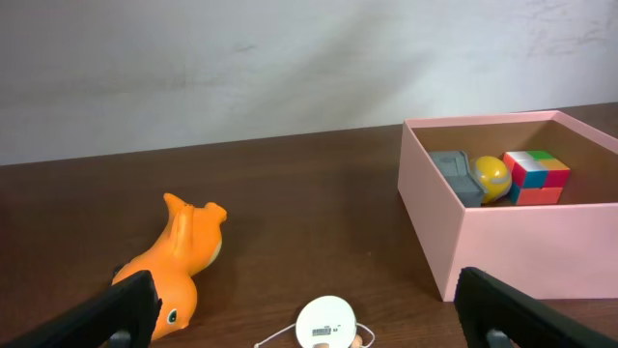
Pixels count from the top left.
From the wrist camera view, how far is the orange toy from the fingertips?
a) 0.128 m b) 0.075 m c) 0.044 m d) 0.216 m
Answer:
d
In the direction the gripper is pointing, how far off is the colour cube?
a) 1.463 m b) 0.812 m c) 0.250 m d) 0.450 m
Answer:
c
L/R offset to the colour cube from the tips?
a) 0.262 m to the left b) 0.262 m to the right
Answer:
b
